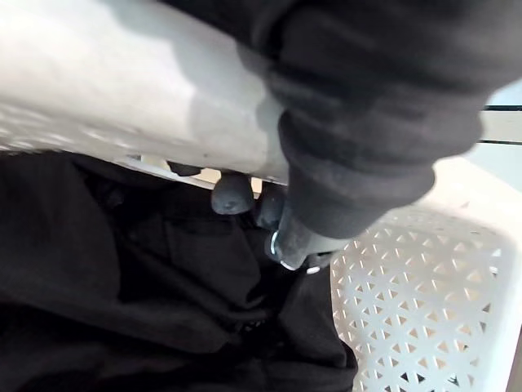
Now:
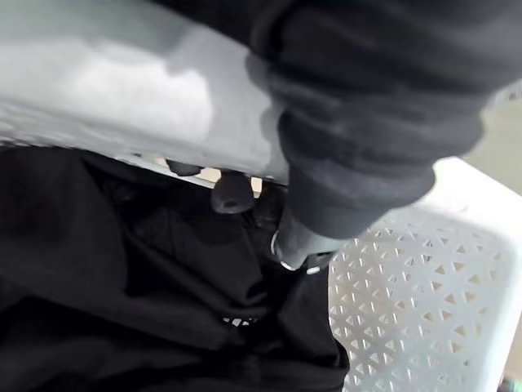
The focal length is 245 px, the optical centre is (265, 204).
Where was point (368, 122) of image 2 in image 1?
on the gripper
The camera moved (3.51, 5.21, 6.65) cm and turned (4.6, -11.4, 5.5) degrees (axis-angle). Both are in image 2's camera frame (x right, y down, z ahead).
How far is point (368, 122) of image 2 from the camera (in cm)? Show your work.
Same point in image 1: it moves with the camera, so can't triangulate
Estimated depth: about 4.6 cm
